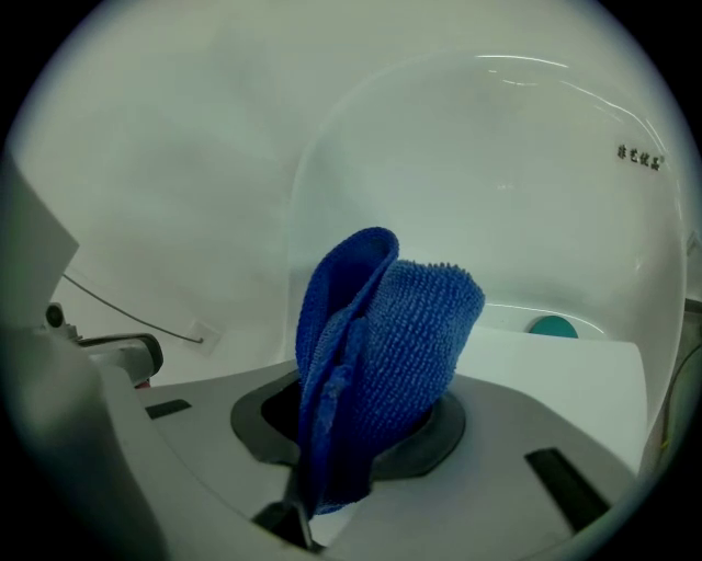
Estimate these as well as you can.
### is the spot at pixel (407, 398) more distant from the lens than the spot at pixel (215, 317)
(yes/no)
no

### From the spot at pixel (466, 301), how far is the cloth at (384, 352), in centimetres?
A straight line from the spot at pixel (466, 301) to the cloth at (384, 352) would be 2.9 centimeters long.

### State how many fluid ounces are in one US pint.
One US pint contains 16 US fluid ounces.

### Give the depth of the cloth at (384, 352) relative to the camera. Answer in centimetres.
The camera sees the cloth at (384, 352) at a depth of 4.5 centimeters.

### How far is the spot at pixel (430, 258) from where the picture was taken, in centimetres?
Measured from the camera, the spot at pixel (430, 258) is 13.1 centimeters away.

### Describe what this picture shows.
A fisheye view shows a folded textured item in the gripper's opening, in front of a glossy, curved white fixture with dark lettering and a teal rounded object at its base.

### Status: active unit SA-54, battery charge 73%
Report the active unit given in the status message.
SA-54

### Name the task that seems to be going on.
Probably wiping a glossy white fixture

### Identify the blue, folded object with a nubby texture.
It is a blue textured cloth, like a cleaning towel.

